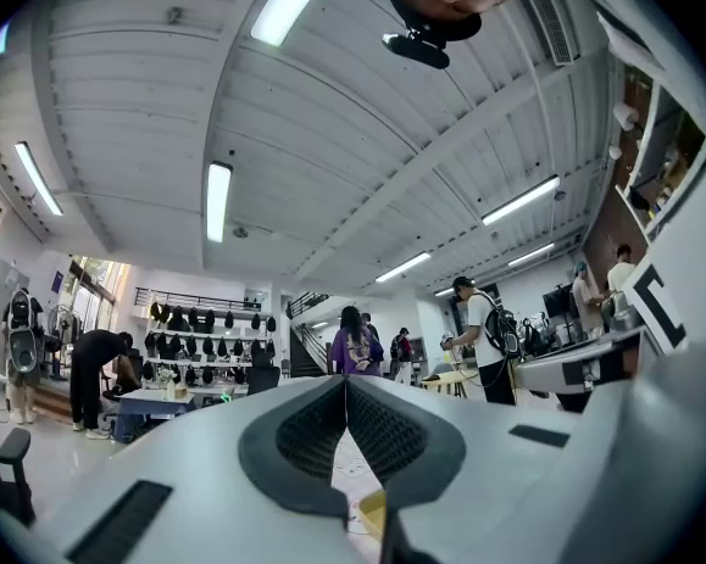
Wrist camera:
Is point (267, 211) or point (245, 272) the nearer one?
point (267, 211)
Which has more distance from the camera: point (406, 127) or point (189, 244)?
point (189, 244)
How far does the camera sit from point (310, 218)? Answer in m.
2.59
How much distance separates the camera from point (407, 241)? Answer in m.
3.48
What depth would a depth sensor at the camera report for point (185, 374)? Answer in m.
1.90
How far apart, point to point, are point (310, 218) and point (406, 127)? Answer in m.
1.71
